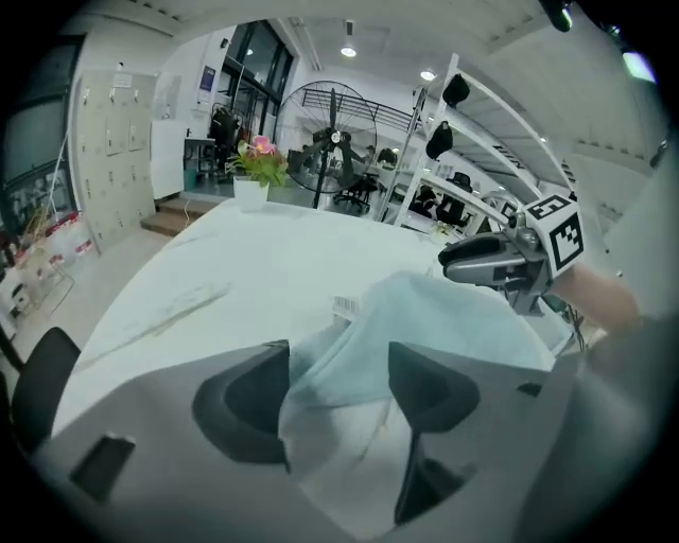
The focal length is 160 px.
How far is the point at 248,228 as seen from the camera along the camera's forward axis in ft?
0.83

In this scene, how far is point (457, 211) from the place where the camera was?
6.865 feet

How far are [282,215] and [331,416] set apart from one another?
1.163 ft

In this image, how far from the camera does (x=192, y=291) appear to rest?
0.13 meters

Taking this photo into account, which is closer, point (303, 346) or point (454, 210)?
point (303, 346)

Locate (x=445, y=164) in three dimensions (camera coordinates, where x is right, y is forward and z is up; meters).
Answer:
(3.588, 4.267, 3.483)

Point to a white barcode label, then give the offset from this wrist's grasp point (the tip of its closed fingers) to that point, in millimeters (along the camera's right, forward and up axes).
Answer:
(346,309), offset (0, 56, 10)

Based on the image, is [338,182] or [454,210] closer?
[338,182]

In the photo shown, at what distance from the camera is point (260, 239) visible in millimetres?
236

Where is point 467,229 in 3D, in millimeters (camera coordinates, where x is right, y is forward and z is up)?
(3288, 3397, 980)

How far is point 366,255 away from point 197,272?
25.1 centimetres

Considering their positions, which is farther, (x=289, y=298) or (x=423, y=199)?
(x=423, y=199)

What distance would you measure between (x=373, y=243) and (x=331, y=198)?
105.31 inches

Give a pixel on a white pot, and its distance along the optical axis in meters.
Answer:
(251, 192), 0.282 meters

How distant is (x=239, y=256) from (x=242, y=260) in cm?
1.0

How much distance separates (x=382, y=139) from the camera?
4.99m

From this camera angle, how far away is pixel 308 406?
0.276 ft

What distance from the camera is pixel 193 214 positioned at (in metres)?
1.42

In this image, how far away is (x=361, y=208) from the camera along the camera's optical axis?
8.084 ft
